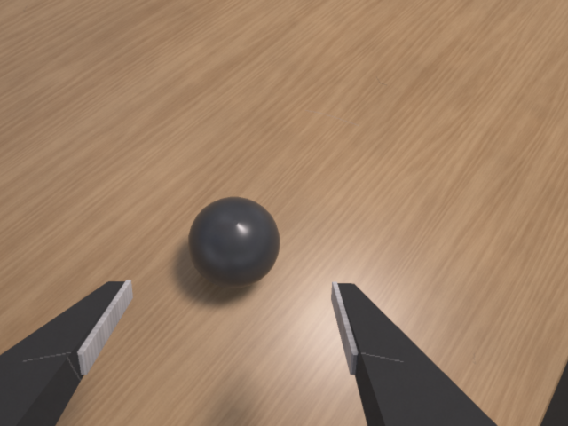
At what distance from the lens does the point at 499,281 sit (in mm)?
215

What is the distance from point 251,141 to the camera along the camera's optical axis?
236 millimetres

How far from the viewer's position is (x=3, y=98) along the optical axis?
8.98 inches

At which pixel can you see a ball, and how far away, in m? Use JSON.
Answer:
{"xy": [233, 242], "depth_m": 0.166}

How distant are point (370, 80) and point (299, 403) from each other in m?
0.193

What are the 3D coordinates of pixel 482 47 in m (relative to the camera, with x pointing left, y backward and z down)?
(-0.138, -0.296, -0.115)

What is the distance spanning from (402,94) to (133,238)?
0.181 m

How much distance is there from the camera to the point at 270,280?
7.91 inches

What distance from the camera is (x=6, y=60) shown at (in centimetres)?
24.0

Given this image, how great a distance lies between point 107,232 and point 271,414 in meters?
0.110

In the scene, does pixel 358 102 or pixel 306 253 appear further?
pixel 358 102

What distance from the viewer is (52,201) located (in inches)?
8.09

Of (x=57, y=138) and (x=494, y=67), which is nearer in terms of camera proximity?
(x=57, y=138)

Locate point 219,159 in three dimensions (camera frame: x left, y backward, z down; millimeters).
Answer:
(34, -228, -29)

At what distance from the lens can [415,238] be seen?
0.724 feet

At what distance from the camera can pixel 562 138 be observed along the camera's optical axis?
266mm

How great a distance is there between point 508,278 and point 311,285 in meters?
0.103
